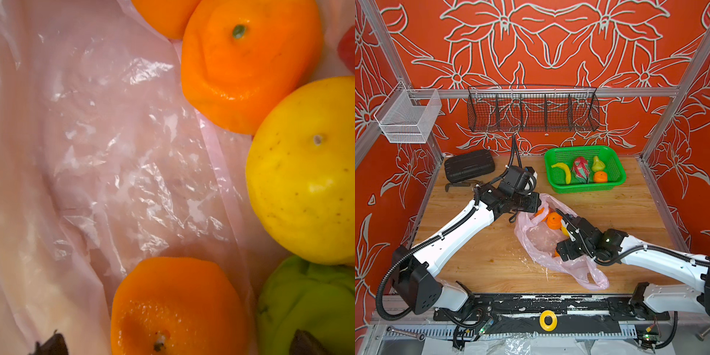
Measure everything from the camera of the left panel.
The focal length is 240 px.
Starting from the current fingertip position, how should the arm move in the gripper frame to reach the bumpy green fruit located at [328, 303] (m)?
0.061 to the right, 0.008 up and 0.013 forward

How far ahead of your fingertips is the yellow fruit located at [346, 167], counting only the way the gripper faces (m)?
0.023

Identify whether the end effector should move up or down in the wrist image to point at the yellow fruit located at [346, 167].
up

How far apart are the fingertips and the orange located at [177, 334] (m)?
0.024

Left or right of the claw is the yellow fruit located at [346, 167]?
right

